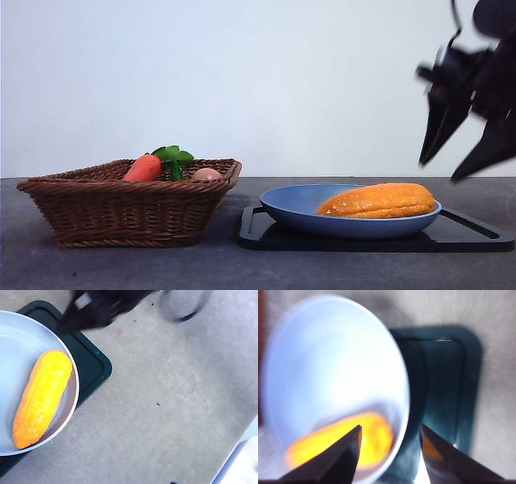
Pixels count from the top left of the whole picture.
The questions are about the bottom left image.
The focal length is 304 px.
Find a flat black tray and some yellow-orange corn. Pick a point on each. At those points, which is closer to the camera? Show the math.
Flat black tray: at (93, 357), depth: about 45.9 cm
Yellow-orange corn: at (41, 396), depth: about 36.1 cm
Depths: 36.1 < 45.9
Closer: yellow-orange corn
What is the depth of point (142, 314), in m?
0.516
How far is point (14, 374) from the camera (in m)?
0.417
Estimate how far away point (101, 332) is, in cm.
48.3
